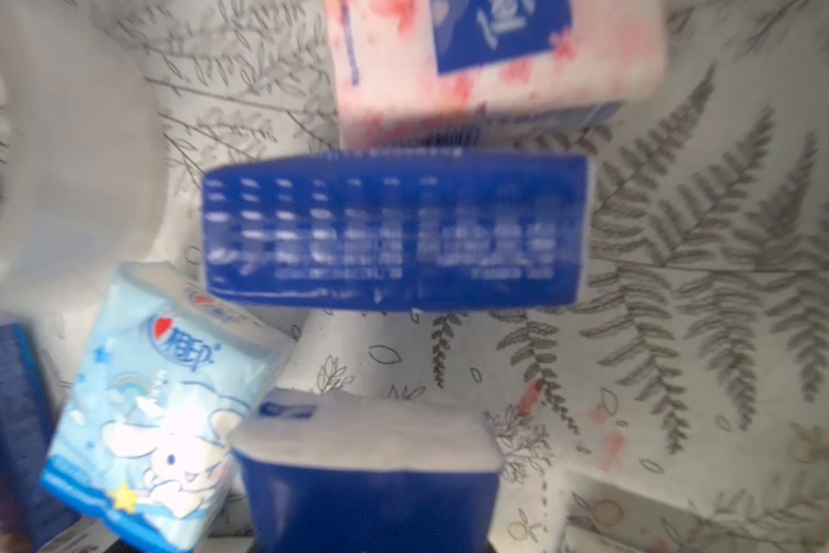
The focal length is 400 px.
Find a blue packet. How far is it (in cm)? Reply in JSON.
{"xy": [396, 229], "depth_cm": 7.6}
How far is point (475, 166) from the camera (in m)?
0.074
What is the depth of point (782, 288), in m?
0.111
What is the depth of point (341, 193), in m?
0.077
